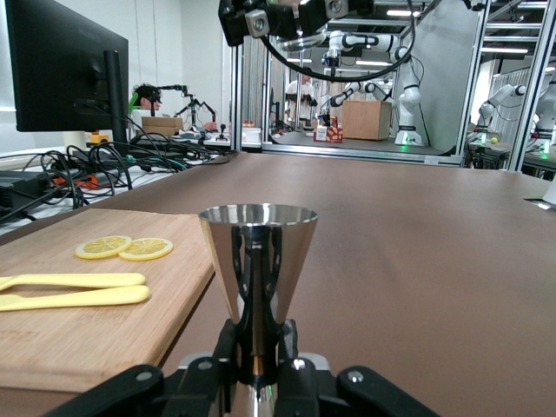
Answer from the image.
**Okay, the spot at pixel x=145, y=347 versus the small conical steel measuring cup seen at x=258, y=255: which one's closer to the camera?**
Pretty sure it's the small conical steel measuring cup seen at x=258, y=255.

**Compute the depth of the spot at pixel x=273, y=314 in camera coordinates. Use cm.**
Roughly 12.7 cm.

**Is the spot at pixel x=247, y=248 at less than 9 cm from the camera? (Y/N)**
N

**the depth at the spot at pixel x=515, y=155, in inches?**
I'd estimate 54.5 in.

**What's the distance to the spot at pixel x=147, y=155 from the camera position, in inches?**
About 42.7 in from the camera.

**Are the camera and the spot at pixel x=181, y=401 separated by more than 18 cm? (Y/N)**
N

